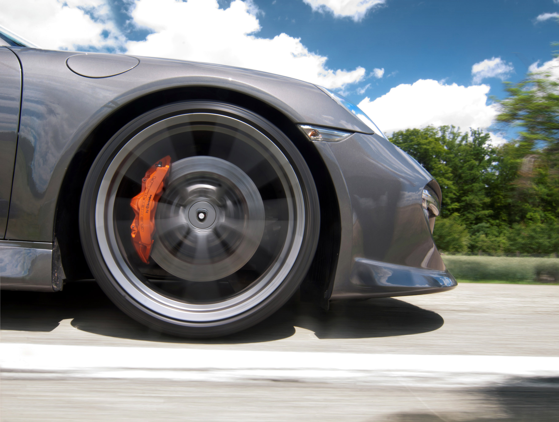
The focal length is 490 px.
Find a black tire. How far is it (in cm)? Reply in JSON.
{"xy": [181, 262], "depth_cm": 143.6}
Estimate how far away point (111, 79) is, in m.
1.341
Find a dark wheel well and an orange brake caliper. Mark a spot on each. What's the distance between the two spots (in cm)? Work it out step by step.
Dark wheel well: pixel (154, 100), depth ≈ 140.4 cm
Orange brake caliper: pixel (148, 207), depth ≈ 139.9 cm
Gap across the image ≈ 30.4 cm
Depth gap = 140.4 − 139.9 = 0.5 cm
Total distance = √(gap across the image² + depth gap²) = √(30.4² + 0.5²) = 30.4 cm
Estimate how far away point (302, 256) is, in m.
1.366
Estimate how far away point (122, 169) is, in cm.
138.4
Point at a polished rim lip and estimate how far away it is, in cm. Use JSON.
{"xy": [180, 306], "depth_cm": 136.2}
